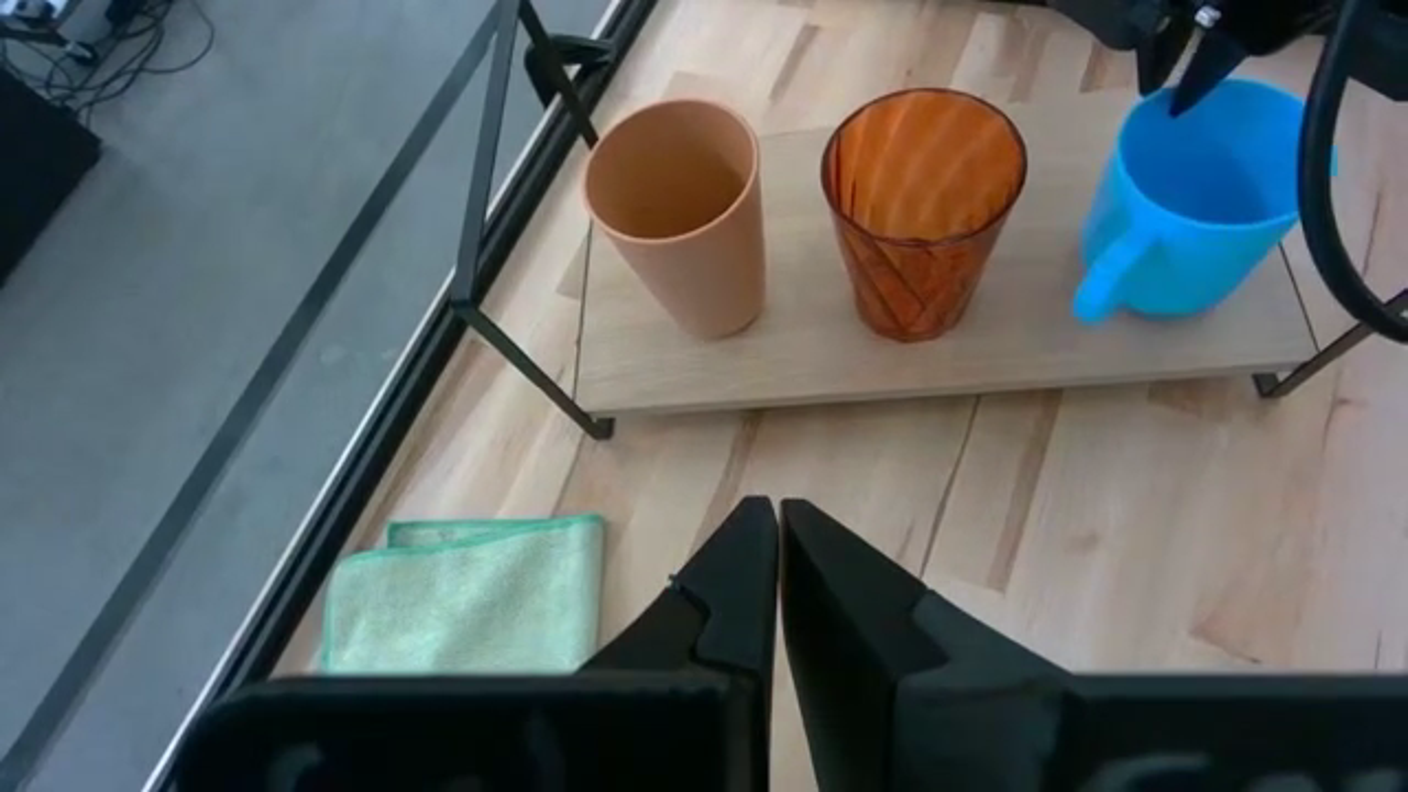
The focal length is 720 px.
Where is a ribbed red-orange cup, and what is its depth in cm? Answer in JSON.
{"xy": [922, 210], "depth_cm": 39.2}
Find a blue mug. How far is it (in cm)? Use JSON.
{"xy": [1200, 199], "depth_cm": 35.6}
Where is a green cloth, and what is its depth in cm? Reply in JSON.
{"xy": [474, 590], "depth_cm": 44.2}
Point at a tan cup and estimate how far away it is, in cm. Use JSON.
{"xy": [683, 210], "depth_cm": 39.3}
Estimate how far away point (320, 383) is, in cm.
167.8
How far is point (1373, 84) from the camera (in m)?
0.230
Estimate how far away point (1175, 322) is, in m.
0.378
